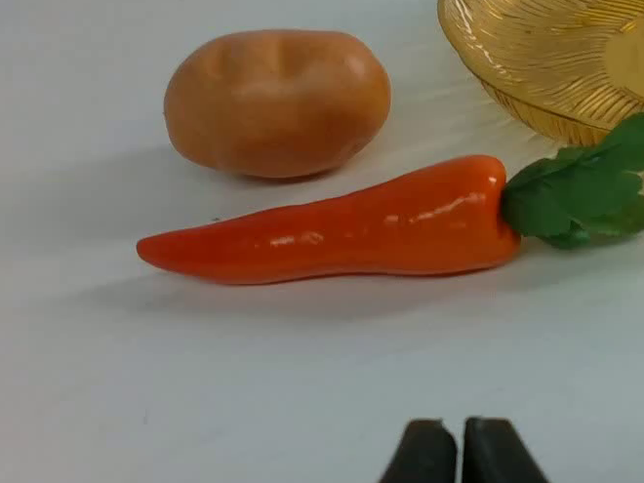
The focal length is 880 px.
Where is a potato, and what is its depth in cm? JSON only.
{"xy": [280, 93], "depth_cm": 34.3}
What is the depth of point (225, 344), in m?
0.314
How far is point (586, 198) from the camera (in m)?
0.295
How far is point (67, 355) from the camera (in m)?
0.320
